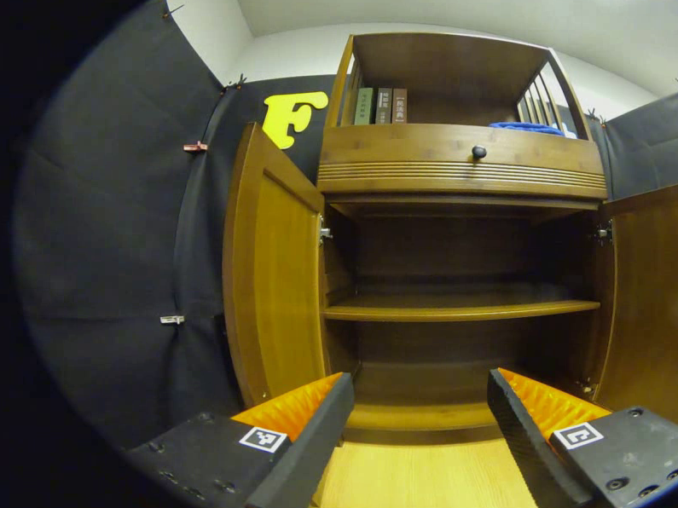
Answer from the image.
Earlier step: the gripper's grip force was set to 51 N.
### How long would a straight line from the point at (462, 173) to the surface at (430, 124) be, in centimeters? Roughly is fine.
The direct distance between the point at (462, 173) and the surface at (430, 124) works out to 14 cm.

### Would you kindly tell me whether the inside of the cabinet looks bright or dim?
Dim and shadowy

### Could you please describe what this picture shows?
A two-fingered gripper with orange pads faces an open wooden cabinet with empty inner shelves, a few books and a blue item higher up, and dark fabric hung around it.

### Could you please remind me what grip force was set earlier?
51 N

